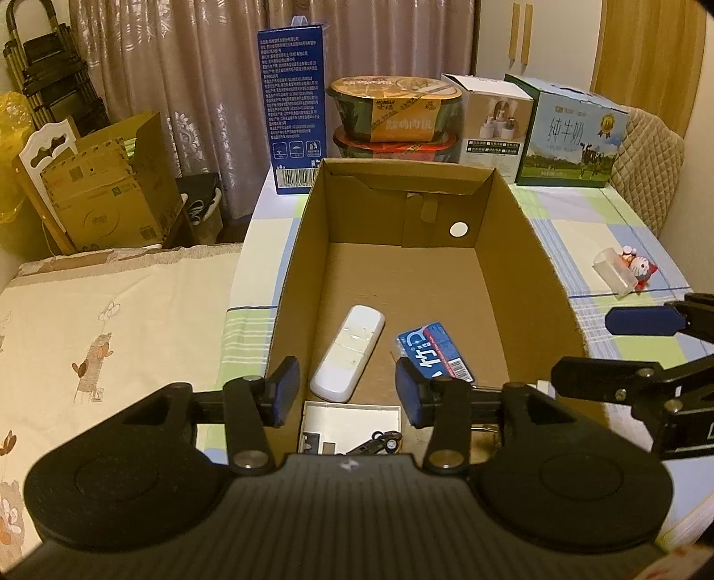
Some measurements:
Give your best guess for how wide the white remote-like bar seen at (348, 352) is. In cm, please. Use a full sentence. The real-world width of the white remote-like bar seen at (348, 352) is close to 4.1 cm.
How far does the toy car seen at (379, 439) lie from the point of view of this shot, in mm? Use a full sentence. The range from the camera to the toy car seen at (379, 439) is 259 mm.
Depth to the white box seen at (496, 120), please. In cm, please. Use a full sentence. The distance from the camera to the white box seen at (496, 120) is 47.9 cm.
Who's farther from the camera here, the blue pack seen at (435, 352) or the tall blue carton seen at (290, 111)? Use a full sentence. Between the blue pack seen at (435, 352) and the tall blue carton seen at (290, 111), the object deeper in the scene is the tall blue carton.
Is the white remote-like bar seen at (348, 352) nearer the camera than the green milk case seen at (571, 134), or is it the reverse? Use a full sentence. Looking at the white remote-like bar seen at (348, 352) and the green milk case seen at (571, 134), what sits nearer the lens is the white remote-like bar.
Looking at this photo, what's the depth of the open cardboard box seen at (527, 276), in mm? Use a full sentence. The estimated depth of the open cardboard box seen at (527, 276) from the camera is 284 mm.
